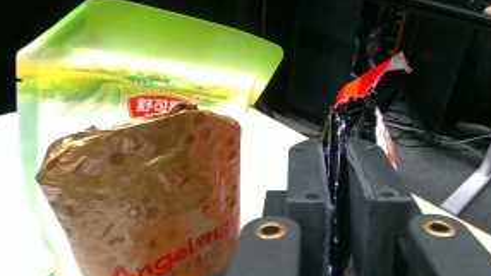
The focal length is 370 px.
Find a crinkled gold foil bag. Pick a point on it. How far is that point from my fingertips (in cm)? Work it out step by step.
Where the fingertips would meet: at (331, 165), depth ≈ 11.2 cm
Crinkled gold foil bag: at (139, 180), depth ≈ 16.5 cm
Ahead = object depth − fingertip depth = 16.5 − 11.2 = 5.3 cm
Right of the fingertips ≈ -8.0 cm
Down from the fingertips ≈ 1.0 cm
Straight-line distance = √(ahead² + right² + down²) = √(5.3² + (-8.0)² + 1.0²) = 9.6 cm
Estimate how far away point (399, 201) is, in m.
0.074
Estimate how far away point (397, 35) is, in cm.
191.3
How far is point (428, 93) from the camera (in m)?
1.709
